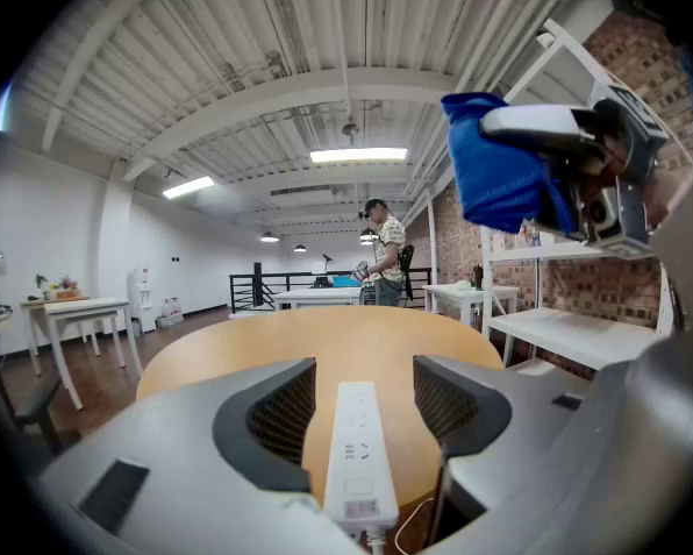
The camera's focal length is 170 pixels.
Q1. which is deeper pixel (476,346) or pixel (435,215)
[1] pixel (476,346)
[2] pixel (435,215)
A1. 2

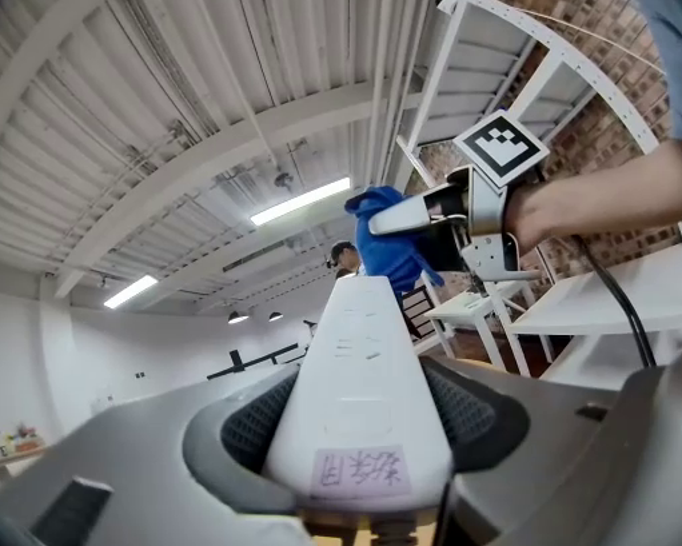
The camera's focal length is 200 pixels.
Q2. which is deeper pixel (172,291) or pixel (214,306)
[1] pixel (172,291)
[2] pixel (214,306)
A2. 2

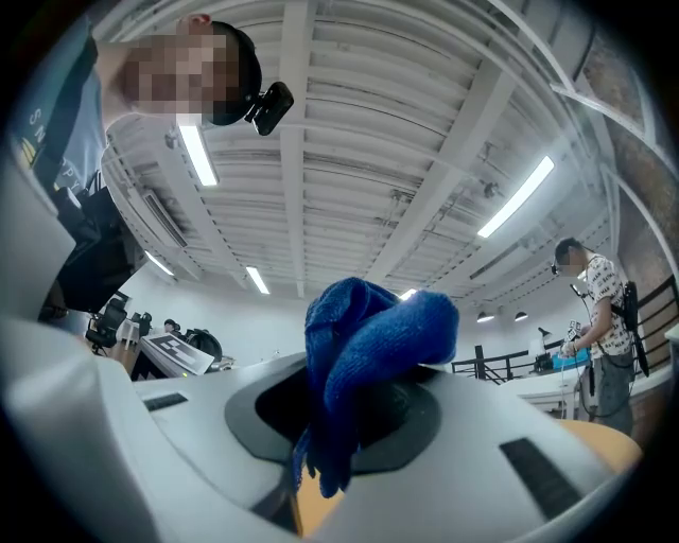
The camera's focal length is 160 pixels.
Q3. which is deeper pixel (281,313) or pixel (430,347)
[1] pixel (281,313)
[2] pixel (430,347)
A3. 1

